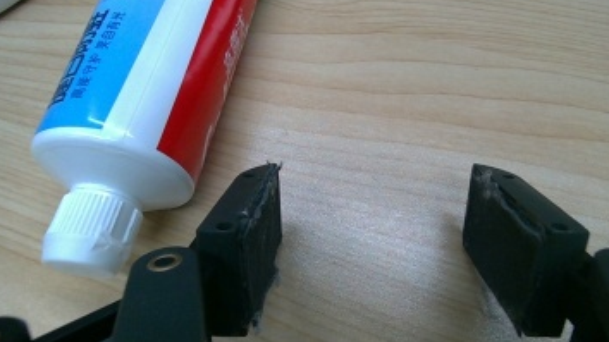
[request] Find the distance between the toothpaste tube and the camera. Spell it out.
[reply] Nine centimetres
